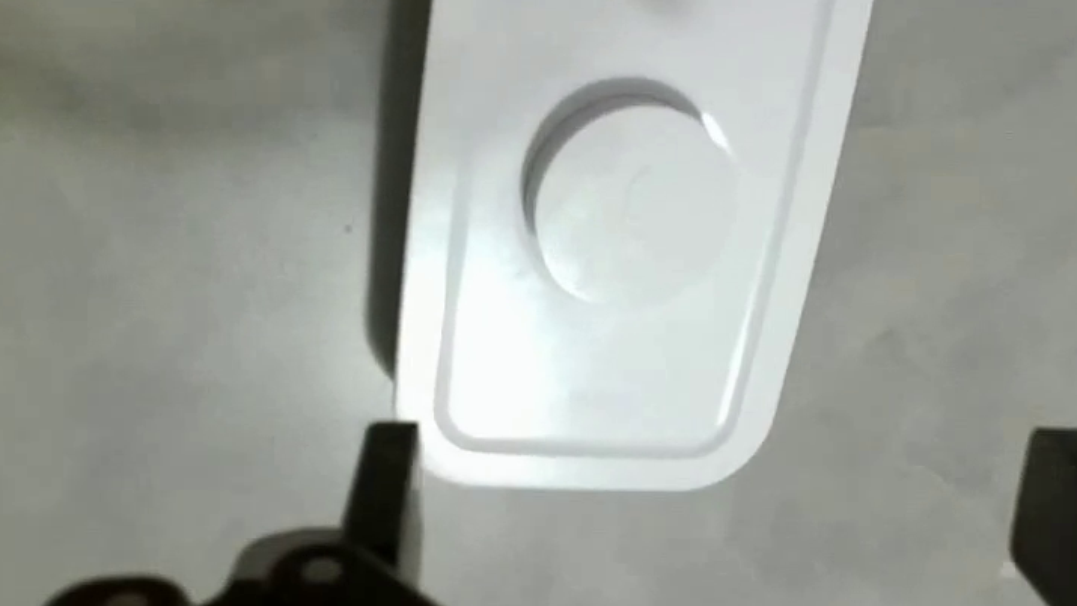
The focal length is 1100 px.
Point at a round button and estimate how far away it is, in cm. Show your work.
Position in the image: (631, 184)
Edge pixels: (527, 201), (734, 201)
Size in the image = 734 - 527 = 207 px
Actual size ≈ 5.1 cm
Depth = focal length × actual size / size in the image = 1100 × 5.1 / 207 = 27.1 cm
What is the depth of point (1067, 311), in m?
0.350
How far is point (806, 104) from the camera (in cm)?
27.5
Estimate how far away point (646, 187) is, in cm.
26.7
